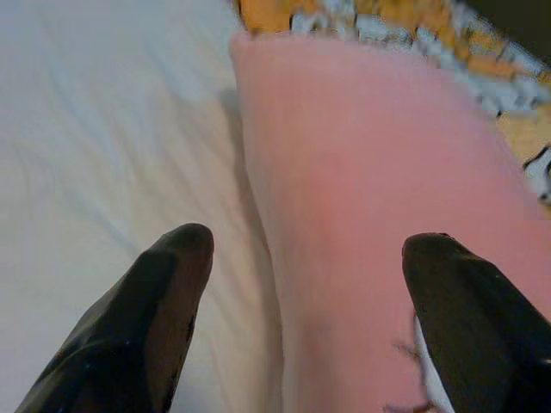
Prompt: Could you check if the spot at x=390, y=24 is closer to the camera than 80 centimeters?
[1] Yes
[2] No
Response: 1

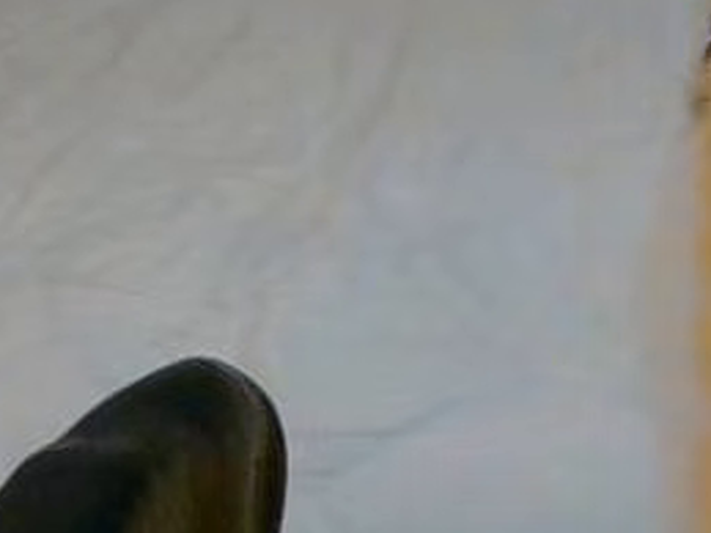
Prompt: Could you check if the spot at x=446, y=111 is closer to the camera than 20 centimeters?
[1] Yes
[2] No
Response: 2

